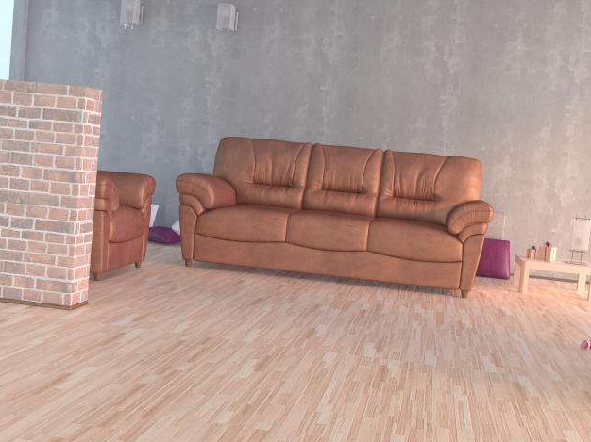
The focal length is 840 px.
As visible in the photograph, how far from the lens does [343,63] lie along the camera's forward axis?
24.1 feet

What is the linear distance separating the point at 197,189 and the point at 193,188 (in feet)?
0.11

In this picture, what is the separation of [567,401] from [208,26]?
5.35 meters

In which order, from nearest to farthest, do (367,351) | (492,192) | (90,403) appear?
(90,403) → (367,351) → (492,192)

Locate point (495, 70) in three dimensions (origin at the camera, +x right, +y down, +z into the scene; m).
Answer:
(1.71, -1.29, 7.14)

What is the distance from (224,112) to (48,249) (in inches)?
148

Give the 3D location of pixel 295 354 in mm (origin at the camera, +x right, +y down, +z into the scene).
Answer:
(-2, 556, 3472)

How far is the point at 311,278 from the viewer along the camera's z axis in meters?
5.86

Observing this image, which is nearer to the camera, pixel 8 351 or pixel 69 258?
pixel 8 351

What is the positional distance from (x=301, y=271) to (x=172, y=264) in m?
0.94

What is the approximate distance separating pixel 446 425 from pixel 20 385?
1.37 meters

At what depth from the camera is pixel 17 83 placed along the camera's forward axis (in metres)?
3.96

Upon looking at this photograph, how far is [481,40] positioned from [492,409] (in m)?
4.86

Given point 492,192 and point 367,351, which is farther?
point 492,192

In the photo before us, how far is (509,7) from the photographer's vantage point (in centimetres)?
709

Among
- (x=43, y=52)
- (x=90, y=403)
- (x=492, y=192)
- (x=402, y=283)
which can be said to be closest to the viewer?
(x=90, y=403)

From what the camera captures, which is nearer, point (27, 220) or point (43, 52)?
point (27, 220)

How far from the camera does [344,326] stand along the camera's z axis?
4190mm

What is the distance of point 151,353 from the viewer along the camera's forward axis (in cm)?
327

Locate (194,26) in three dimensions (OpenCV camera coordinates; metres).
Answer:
(-0.90, -1.75, 7.54)

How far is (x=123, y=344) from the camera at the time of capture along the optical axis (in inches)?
133

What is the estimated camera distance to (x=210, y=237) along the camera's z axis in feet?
19.1

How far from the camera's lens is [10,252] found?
4.01m
